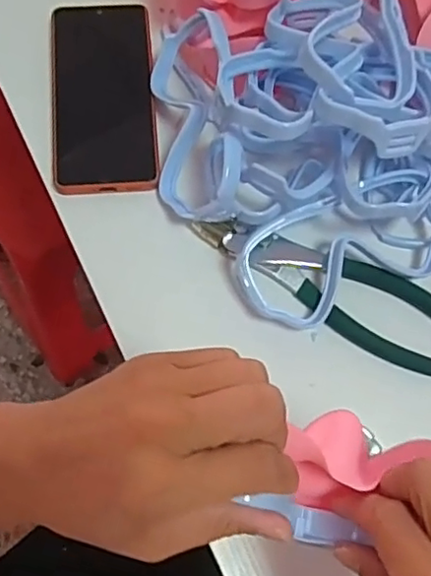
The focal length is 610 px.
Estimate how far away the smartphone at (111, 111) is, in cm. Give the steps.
Opposite edges: (99, 6), (106, 192)
Real size parallel to the image plane ≈ 14.1 cm
Apparent size = √((106 − 99)² + (192 − 6)²) = 186 px
Depth = focal length × real size / apparent size = 610 × 14.1 / 186 = 46.2 cm
